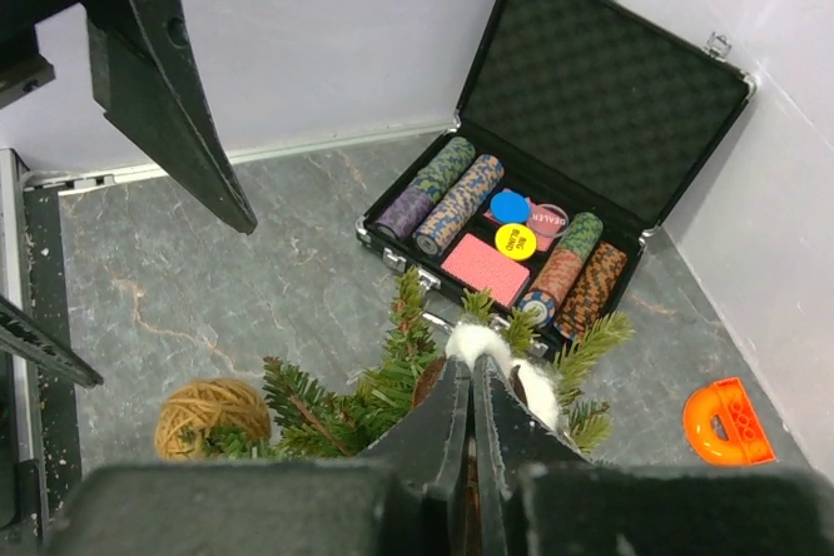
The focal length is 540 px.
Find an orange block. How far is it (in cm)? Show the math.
Position in the image: (728, 423)
Edge pixels: (691, 446), (756, 415)
Size in the image = sqrt((756 - 691)**2 + (446 - 415)**2) = 72 px
True size ~ 8.4 cm
Depth = focal length * true size / size in the image = 540 * 8.4 / 72 = 63.0 cm
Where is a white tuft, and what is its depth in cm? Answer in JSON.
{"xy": [470, 337], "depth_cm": 15.1}
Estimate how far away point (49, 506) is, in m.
0.453
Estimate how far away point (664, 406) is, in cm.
61.2
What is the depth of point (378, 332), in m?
0.585
